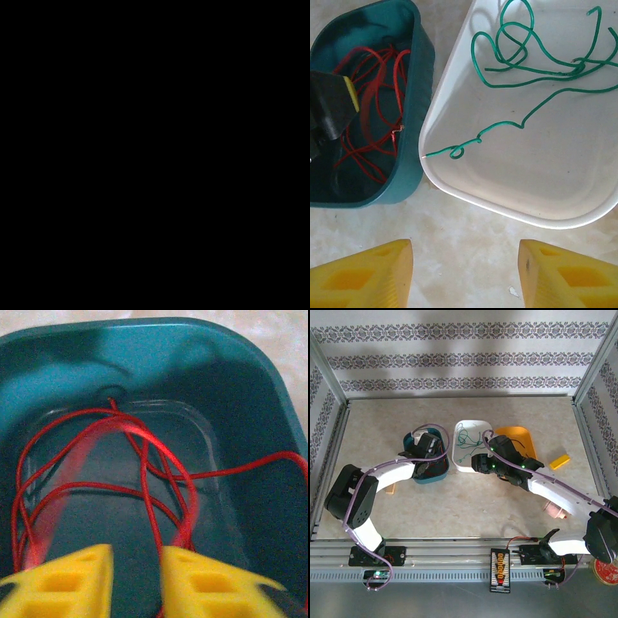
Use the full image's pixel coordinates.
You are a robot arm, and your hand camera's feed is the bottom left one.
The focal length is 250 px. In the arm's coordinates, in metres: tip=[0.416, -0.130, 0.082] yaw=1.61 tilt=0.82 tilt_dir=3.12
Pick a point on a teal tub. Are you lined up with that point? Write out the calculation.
Teal tub: pixel (241, 368)
Where the gripper would land, going straight down: (128, 559)
Offset right in the image ≈ 0.057 m
Offset up in the image ≈ 0.097 m
Image right, in the arm's axes = (cos(yaw), sin(yaw)) = (cos(1.61), sin(1.61)) = (-0.039, 0.999)
Image up, in the arm's axes = (-sin(yaw), cos(yaw)) = (-0.999, -0.039)
Move = offset right × image right + offset up × image up = 0.057 × (-0.039, 0.999) + 0.097 × (-0.999, -0.039) = (-0.099, 0.053) m
Target = tip + move = (0.416, -0.130) + (-0.099, 0.053) = (0.317, -0.077) m
Length of the move = √((-0.099)² + 0.053²) = 0.112 m
Lined up (within 0.02 m)? 0.112 ≥ 0.02, so no
